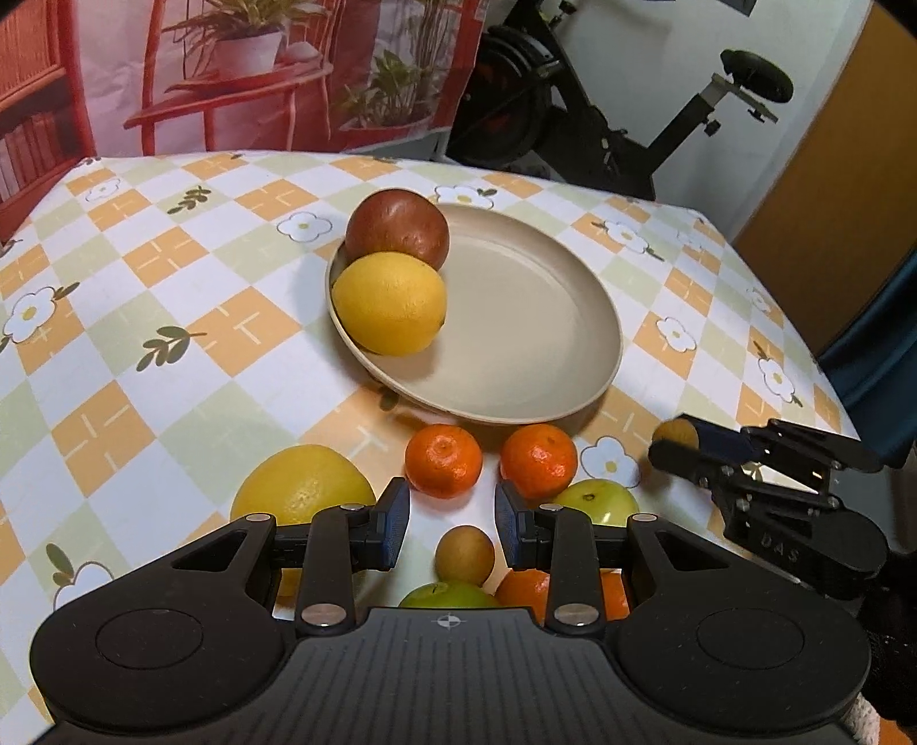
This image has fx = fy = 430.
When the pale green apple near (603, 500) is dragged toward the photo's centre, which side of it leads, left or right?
left
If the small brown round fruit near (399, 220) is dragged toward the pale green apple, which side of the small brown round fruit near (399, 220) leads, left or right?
right
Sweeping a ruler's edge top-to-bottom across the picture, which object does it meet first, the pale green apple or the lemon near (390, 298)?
the lemon
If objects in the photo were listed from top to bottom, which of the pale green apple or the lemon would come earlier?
the lemon
